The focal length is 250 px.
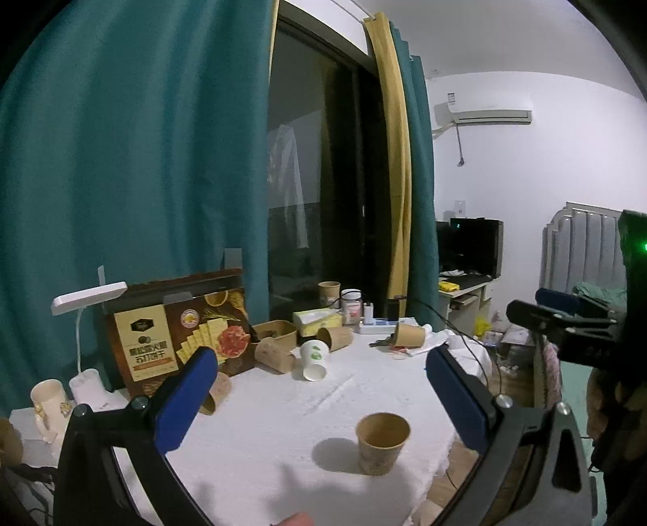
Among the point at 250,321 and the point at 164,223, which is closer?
the point at 164,223

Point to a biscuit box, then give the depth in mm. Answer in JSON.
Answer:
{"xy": [178, 328], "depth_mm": 449}

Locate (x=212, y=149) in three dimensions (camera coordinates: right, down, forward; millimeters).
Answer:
(-274, -322, 531)

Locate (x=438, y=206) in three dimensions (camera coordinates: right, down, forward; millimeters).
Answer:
(1105, -651, 2081)

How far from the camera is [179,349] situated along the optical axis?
0.451 meters

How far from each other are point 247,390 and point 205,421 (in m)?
0.132

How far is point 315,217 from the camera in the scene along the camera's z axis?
4.955 ft

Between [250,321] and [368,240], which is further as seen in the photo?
[368,240]

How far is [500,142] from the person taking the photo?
5.025ft

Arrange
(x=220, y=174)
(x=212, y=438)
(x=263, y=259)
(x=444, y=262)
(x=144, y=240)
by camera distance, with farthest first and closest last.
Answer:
(x=444, y=262), (x=263, y=259), (x=220, y=174), (x=144, y=240), (x=212, y=438)

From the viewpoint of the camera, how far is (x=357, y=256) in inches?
53.49

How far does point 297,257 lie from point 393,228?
0.653 m

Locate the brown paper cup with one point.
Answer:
[382, 443]

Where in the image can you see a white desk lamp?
(87, 300)

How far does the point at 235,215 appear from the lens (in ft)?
1.988

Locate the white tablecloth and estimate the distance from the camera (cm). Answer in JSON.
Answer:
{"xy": [283, 405], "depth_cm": 45.6}

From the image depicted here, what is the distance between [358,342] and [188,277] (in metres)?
0.508

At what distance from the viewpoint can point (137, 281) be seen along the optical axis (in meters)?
0.468

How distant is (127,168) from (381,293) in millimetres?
1240

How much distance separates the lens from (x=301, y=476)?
0.919ft

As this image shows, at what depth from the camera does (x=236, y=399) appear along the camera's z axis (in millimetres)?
463
